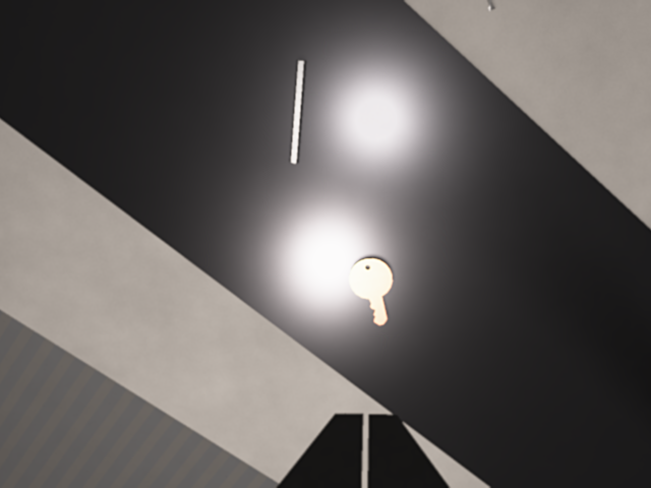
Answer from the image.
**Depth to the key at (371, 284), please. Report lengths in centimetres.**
about 38.4 cm

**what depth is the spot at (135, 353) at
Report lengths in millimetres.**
about 419 mm

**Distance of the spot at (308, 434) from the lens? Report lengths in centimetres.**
about 42.9 cm

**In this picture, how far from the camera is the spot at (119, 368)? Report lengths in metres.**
about 0.424 m

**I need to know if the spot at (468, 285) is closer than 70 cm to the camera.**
yes

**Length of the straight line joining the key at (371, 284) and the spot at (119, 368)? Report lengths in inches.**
about 7.3 in

